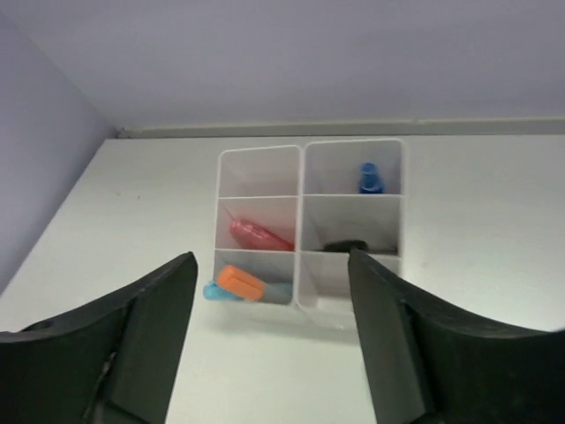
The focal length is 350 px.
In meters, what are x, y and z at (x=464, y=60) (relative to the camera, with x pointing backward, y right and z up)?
(-0.409, 0.214, 0.182)

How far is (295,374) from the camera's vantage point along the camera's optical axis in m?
0.359

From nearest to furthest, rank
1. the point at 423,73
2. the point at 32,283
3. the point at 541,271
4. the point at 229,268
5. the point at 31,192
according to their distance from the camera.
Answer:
1. the point at 229,268
2. the point at 541,271
3. the point at 423,73
4. the point at 32,283
5. the point at 31,192

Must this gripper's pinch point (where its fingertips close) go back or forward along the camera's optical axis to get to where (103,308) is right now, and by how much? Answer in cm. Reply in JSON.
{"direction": "back", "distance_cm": 6.2}

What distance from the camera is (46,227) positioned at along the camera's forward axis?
649mm

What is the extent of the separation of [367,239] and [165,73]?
16.75 inches

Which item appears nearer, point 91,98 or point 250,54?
point 250,54

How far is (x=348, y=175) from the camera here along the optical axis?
1.180ft

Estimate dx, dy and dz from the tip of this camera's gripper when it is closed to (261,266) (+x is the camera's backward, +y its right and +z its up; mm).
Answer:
(-219, -18, -35)

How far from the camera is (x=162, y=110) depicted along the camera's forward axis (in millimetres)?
650

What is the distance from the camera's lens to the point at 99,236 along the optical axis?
565mm

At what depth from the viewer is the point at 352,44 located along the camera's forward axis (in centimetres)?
43.1

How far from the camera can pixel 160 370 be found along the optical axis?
0.346ft

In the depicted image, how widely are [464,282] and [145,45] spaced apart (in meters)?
0.538

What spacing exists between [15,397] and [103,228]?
0.578 m

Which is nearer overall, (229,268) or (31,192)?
(229,268)

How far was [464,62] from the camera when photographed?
41.1cm

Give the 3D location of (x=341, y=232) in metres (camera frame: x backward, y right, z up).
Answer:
(-0.373, 0.061, -0.019)

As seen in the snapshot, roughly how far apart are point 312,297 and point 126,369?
29.7cm

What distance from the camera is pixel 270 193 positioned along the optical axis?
412mm

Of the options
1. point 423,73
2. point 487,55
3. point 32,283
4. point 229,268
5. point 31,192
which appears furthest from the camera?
point 31,192

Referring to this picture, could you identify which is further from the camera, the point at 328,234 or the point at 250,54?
the point at 250,54

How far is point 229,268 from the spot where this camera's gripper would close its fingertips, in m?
0.176

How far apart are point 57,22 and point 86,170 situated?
25.8 cm

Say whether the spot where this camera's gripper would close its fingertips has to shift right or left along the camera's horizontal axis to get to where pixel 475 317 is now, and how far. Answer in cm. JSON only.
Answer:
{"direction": "right", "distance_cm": 4.9}

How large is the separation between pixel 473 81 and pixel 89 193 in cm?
64.0

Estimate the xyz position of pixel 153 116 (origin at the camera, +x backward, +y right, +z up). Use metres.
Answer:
(-0.673, -0.254, 0.191)
